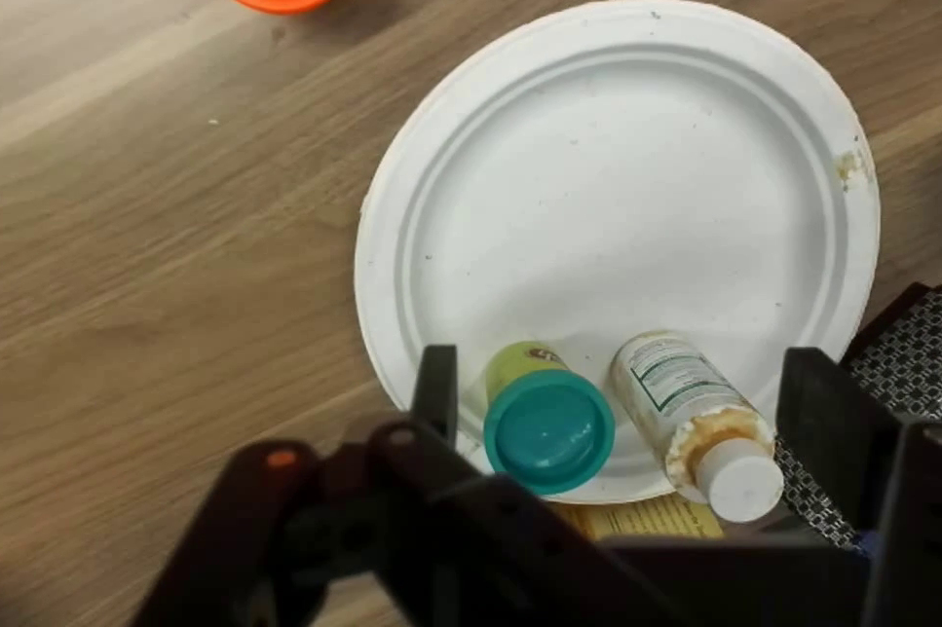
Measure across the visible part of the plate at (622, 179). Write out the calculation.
Actual size ~ 21.1 cm
Edge pixels: (354, 259), (877, 184)
Size in the image = sqrt((877 - 354)**2 + (259 - 184)**2) = 528 px
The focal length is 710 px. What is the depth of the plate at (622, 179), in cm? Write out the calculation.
Depth = focal length * actual size / size in the image = 710 * 21.1 / 528 = 28.4 cm
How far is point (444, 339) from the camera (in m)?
0.309
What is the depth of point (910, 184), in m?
0.311
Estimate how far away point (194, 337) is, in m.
0.302
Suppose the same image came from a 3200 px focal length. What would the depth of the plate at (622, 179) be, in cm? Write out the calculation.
Depth = focal length * actual size / size in the image = 3200 * 21.1 / 528 = 127.9 cm
